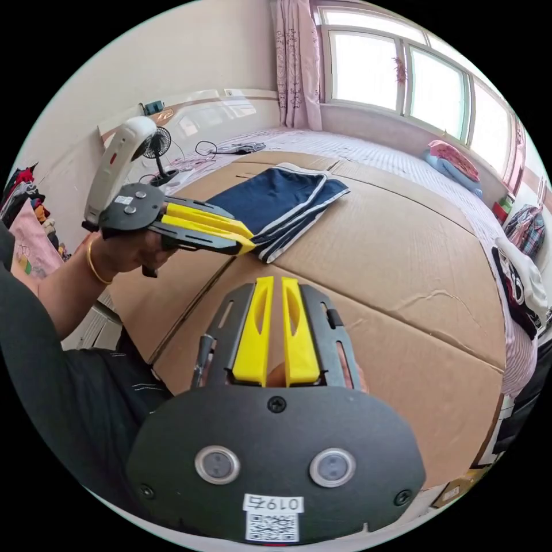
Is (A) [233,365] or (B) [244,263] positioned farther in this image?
(B) [244,263]

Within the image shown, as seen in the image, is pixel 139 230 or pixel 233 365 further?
pixel 139 230

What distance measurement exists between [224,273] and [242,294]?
0.545 feet

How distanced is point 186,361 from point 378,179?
76.1cm

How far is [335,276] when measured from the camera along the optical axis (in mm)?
232

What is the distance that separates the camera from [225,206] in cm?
37.1

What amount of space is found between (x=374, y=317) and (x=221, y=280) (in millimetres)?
231

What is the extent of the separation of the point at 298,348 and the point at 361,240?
10.74 inches

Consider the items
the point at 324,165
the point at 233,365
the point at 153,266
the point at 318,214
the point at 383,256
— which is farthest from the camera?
the point at 324,165

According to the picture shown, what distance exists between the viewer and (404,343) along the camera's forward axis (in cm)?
16.6

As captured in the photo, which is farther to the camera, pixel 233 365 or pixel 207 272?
pixel 207 272

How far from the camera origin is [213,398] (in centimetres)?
4.4

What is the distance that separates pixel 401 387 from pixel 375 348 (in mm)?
64

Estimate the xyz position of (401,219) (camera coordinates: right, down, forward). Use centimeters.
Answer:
(29.8, -14.9, 31.0)

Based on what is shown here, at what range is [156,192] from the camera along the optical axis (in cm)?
14.5

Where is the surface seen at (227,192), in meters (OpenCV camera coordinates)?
(-0.146, -0.258, 0.416)

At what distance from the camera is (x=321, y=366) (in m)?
0.062

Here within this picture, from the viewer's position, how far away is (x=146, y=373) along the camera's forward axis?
167mm

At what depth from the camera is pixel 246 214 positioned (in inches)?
13.32

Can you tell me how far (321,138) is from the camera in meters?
1.126

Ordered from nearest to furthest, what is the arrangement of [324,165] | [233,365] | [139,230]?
[233,365] → [139,230] → [324,165]

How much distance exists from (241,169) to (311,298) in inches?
27.35

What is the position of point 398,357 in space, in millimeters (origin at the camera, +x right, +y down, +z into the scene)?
(153, 96, 158)
